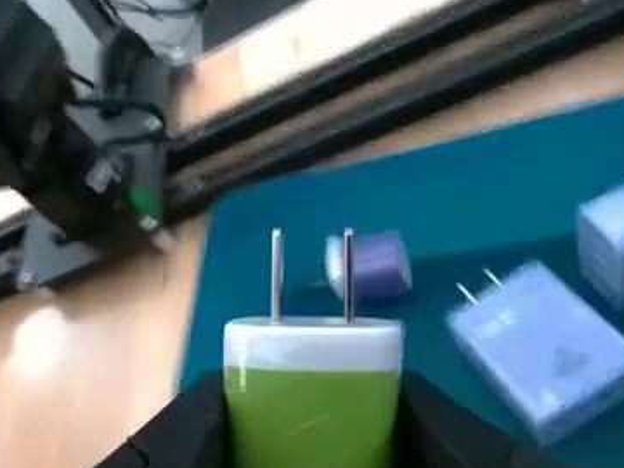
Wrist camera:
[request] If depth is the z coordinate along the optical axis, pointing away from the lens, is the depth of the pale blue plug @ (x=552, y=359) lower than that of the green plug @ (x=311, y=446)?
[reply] no
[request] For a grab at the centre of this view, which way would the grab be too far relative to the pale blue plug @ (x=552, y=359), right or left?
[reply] left
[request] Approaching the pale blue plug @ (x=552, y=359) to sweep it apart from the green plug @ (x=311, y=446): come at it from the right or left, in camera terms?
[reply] left
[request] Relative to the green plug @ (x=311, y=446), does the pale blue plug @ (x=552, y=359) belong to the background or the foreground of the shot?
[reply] the background
